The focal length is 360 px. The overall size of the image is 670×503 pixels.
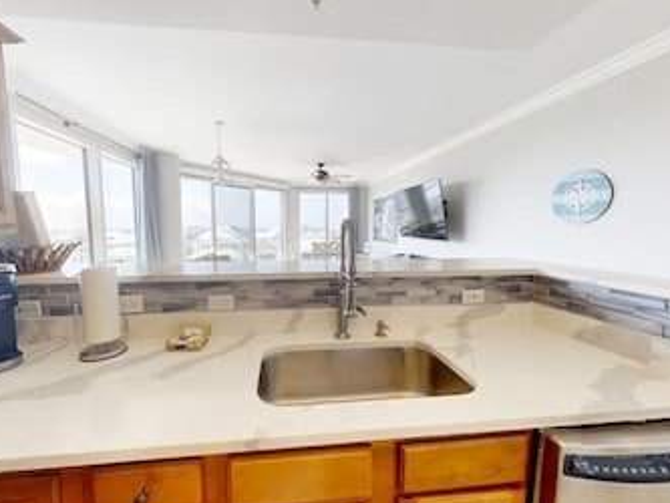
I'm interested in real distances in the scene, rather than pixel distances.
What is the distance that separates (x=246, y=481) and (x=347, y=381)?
0.65m

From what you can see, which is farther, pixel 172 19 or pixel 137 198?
pixel 137 198

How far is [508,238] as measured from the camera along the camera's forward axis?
375 cm

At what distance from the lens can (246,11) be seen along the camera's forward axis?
1.49m

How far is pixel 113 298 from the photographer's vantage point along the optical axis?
3.72ft

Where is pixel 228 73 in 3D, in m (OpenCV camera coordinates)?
(-0.77, -1.22, 2.41)

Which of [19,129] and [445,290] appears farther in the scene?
[19,129]

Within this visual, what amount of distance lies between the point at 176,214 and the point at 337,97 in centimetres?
318

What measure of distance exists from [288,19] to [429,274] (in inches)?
49.2

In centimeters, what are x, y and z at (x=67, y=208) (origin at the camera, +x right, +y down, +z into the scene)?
(-241, -39, 301)

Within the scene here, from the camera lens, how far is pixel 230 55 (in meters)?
2.15

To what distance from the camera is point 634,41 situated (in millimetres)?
2260

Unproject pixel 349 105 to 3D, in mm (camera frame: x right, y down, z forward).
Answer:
(70, -1291, 3219)

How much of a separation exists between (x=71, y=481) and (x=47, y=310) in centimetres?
76

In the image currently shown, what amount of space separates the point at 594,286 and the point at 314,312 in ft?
3.38

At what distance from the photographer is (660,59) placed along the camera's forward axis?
2.34 m

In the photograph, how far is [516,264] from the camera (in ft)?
5.61

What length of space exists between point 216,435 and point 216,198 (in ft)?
19.9

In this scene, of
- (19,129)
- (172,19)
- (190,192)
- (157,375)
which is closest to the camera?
(157,375)

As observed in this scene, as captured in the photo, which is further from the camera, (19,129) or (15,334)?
(19,129)

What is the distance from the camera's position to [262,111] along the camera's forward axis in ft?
10.8

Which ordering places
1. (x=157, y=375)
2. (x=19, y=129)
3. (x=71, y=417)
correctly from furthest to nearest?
(x=19, y=129)
(x=157, y=375)
(x=71, y=417)

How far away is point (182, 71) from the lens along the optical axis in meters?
2.35
